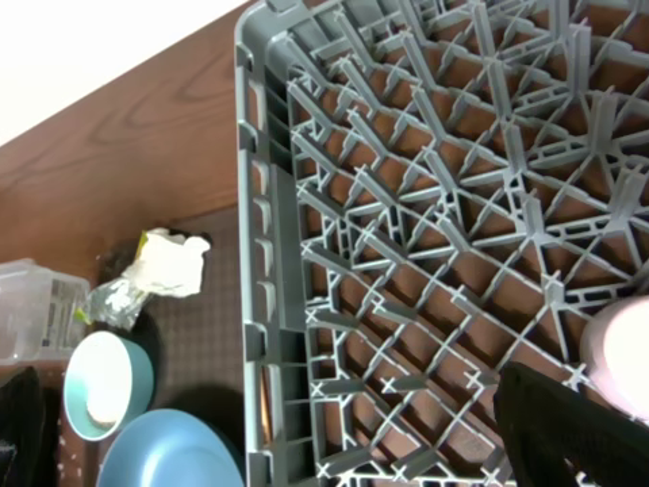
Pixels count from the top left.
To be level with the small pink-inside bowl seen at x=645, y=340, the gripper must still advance 105 mm.
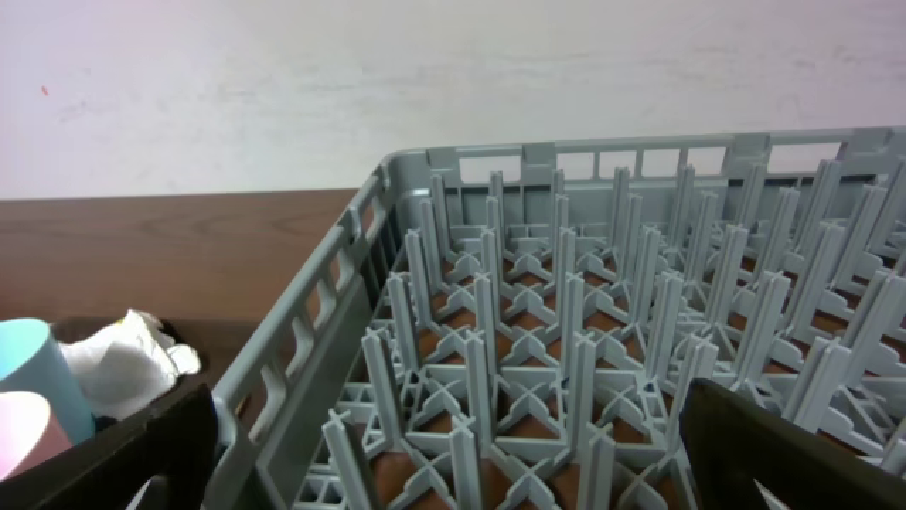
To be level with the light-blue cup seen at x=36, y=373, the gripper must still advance 131 mm.
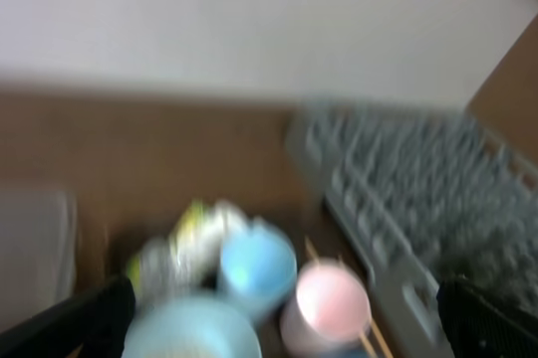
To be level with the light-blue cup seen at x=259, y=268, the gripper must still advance 203 mm.
